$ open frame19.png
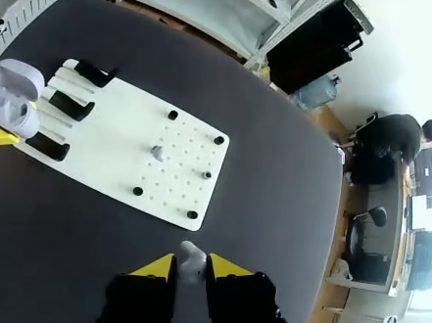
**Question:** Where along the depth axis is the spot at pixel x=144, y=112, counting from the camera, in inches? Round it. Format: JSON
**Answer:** {"estimate_in": 11}

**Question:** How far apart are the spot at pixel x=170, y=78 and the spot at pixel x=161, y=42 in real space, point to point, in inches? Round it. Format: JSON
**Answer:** {"estimate_in": 3}

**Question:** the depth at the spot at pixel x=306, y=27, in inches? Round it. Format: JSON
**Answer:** {"estimate_in": 47}

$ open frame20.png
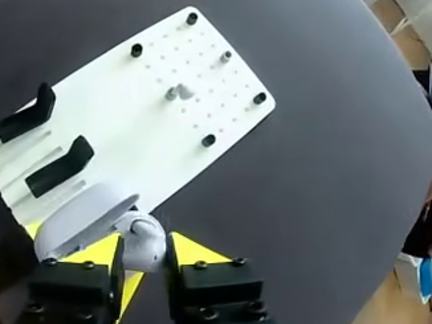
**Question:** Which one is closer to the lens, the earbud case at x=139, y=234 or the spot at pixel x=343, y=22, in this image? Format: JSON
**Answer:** {"estimate": "earbud case at x=139, y=234"}

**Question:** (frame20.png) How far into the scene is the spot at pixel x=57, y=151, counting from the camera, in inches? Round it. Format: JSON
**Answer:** {"estimate_in": 9}

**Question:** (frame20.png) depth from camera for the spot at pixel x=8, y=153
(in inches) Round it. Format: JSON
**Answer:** {"estimate_in": 9}

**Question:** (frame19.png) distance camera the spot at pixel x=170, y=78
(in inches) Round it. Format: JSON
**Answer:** {"estimate_in": 12}

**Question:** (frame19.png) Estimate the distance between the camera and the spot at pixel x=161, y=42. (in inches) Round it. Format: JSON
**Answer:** {"estimate_in": 13}

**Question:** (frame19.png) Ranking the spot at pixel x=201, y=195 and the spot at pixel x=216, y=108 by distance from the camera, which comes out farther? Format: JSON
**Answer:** {"estimate": "spot at pixel x=216, y=108"}

